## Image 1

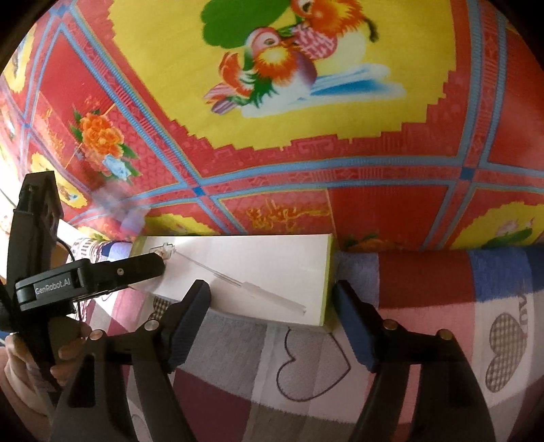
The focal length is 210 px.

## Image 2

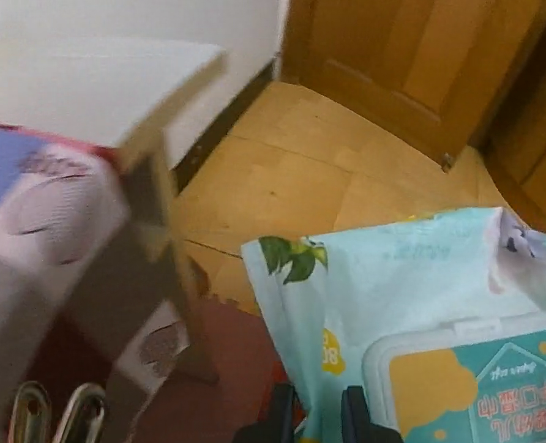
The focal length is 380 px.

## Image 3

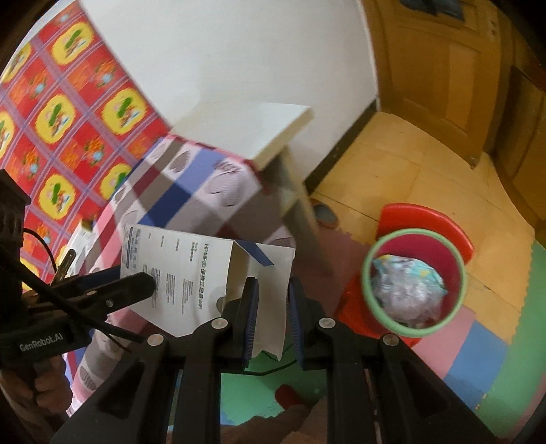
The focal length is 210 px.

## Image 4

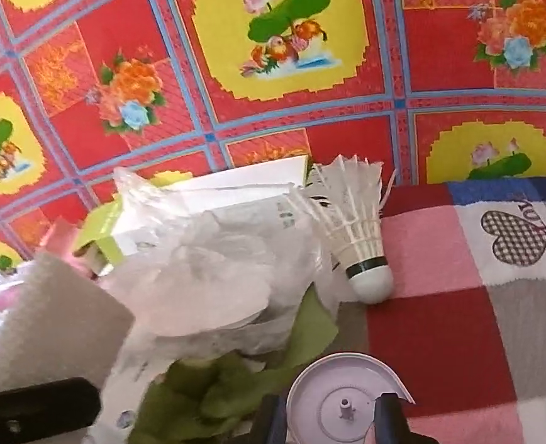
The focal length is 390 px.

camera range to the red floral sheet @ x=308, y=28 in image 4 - 24.2cm
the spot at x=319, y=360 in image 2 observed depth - 12.4cm
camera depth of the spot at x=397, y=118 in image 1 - 6.0cm
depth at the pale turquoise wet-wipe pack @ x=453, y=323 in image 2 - 14.0cm
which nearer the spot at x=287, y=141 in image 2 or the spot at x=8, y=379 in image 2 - the spot at x=8, y=379 in image 2
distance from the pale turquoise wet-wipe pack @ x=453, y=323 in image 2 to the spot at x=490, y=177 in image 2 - 152.5cm
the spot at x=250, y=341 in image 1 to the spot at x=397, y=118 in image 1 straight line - 16.0cm
